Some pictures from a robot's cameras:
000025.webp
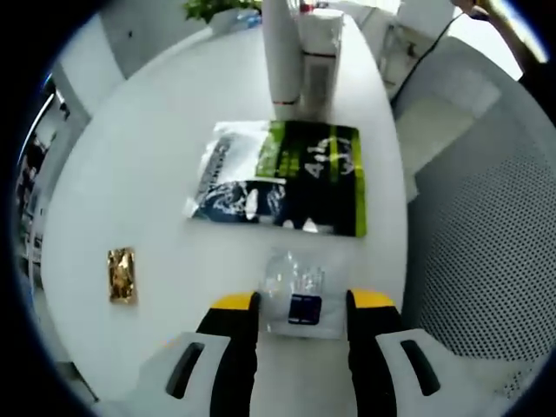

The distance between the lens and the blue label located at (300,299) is 11.9 centimetres.
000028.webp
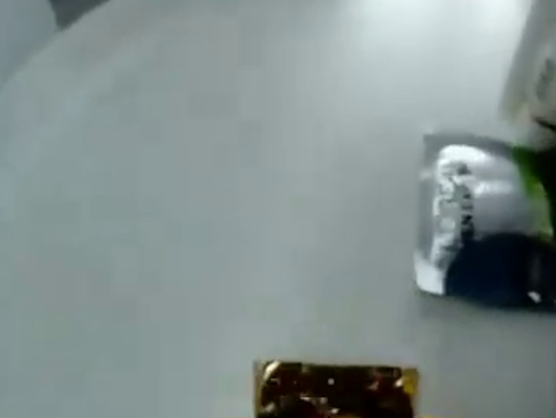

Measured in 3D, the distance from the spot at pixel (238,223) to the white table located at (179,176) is 6.2 centimetres.
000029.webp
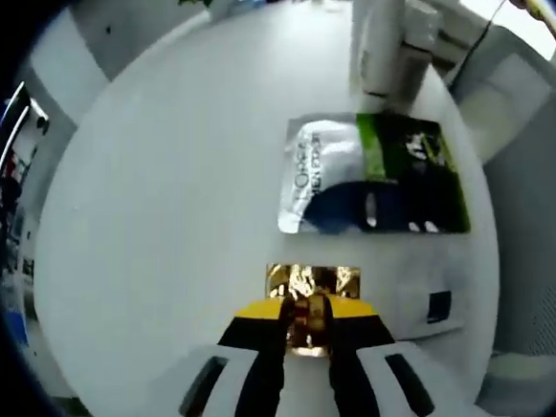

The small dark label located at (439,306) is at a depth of 9.8 centimetres.
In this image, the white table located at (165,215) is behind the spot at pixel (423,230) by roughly 5.4 centimetres.
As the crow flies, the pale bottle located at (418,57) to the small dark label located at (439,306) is 19.3 centimetres.
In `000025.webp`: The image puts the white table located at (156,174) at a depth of 16.6 centimetres.
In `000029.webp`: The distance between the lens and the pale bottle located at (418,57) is 9.7 centimetres.
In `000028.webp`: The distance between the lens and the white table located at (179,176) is 21.4 centimetres.
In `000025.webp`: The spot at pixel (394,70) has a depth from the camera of 120.9 centimetres.
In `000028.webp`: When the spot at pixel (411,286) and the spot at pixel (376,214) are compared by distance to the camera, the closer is the spot at pixel (411,286).
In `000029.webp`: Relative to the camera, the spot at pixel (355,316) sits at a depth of 7.8 centimetres.
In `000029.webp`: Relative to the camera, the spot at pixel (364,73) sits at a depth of 12.6 centimetres.
